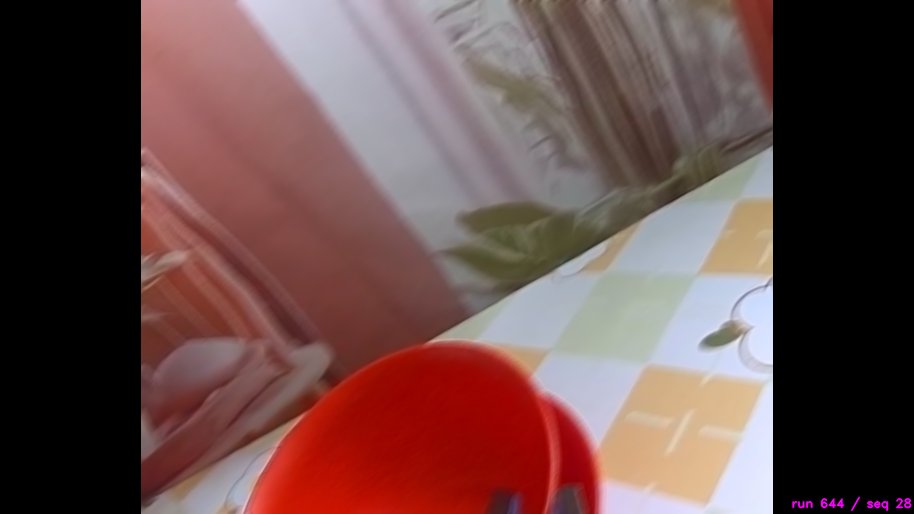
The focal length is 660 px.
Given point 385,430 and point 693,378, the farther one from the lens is point 693,378.
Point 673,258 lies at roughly 13 inches from the camera.
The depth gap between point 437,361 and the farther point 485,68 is 10 inches.
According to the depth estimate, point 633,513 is 9 inches from the camera.
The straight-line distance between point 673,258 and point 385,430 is 7 inches.
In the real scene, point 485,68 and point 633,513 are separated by 12 inches, point to point.
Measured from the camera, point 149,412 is 20 inches away.
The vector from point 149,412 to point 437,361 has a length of 16 inches.
